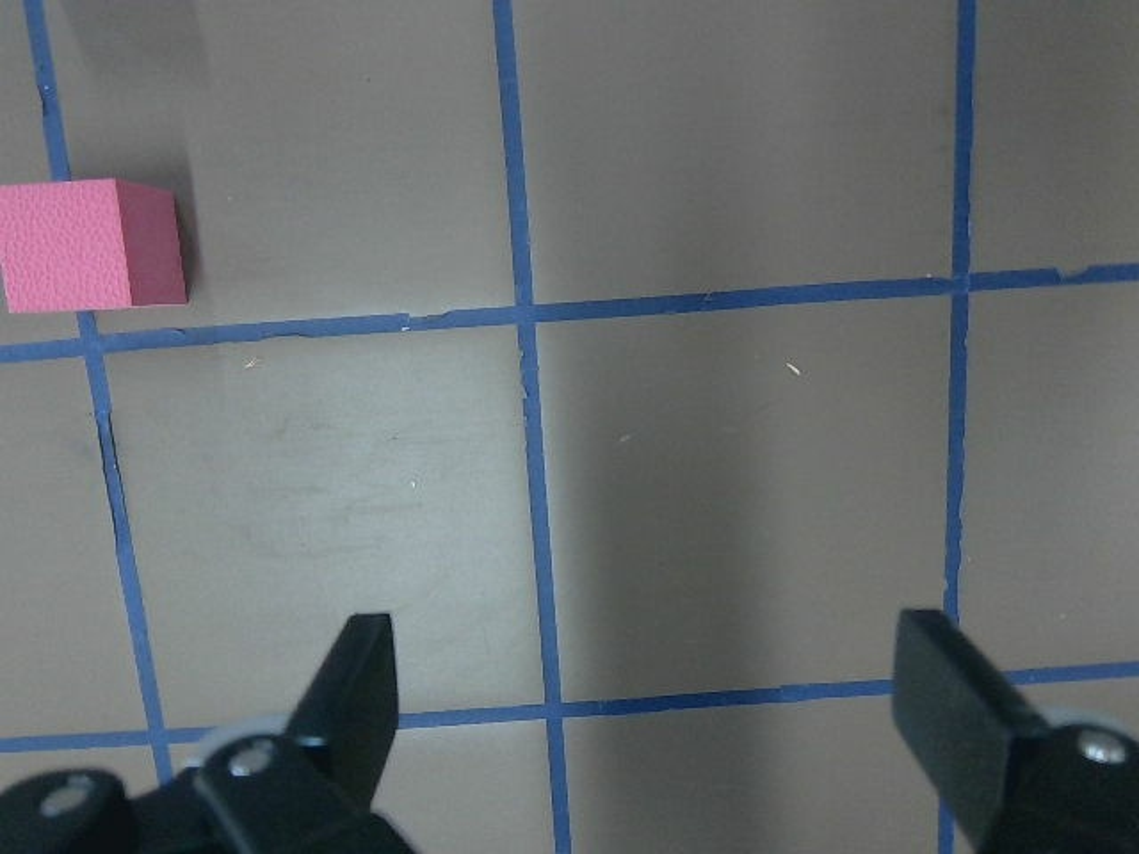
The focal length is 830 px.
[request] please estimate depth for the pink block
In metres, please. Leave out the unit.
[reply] 0.391
